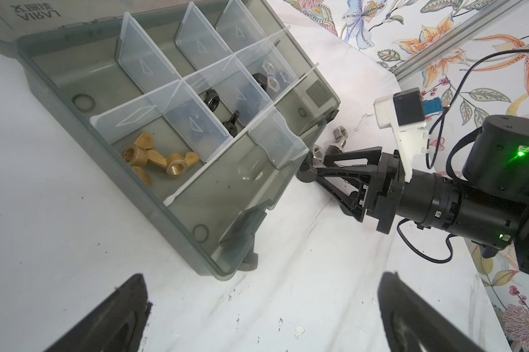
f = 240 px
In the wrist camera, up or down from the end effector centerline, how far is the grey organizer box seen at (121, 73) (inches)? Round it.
2 inches up.
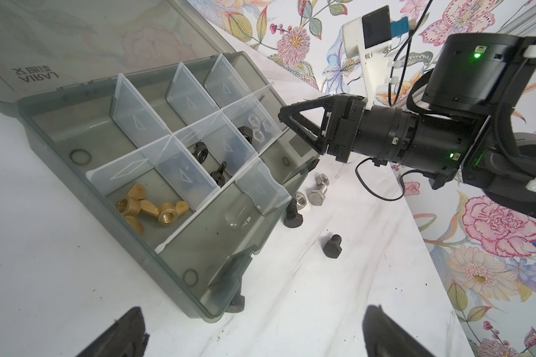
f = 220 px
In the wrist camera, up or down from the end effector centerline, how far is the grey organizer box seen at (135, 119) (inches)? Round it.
2 inches up.
